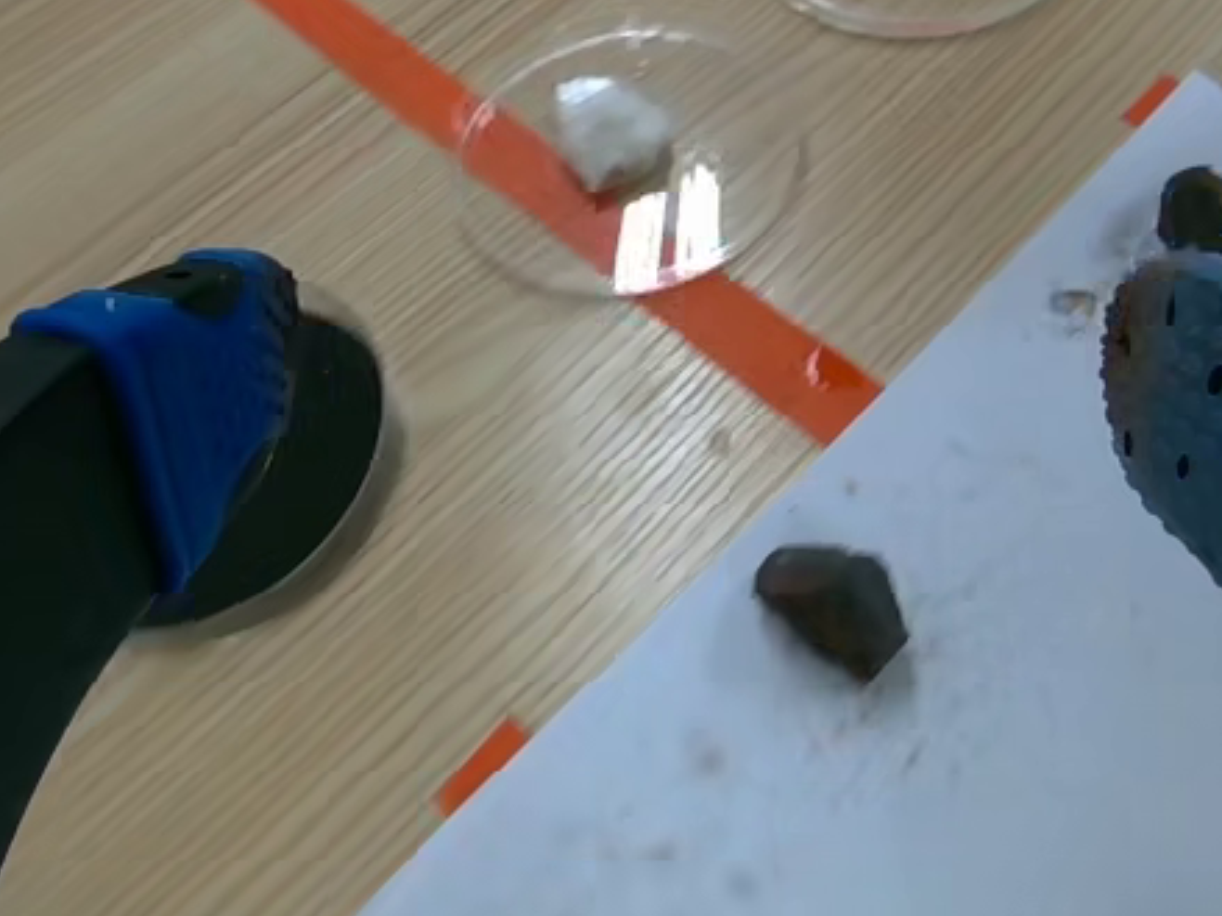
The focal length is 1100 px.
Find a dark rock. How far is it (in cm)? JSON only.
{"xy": [828, 588], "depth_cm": 19.2}
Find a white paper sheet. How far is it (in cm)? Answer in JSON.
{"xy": [1092, 761], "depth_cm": 18.7}
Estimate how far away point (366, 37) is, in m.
0.330
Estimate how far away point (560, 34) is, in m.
0.317
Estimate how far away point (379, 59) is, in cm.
32.4
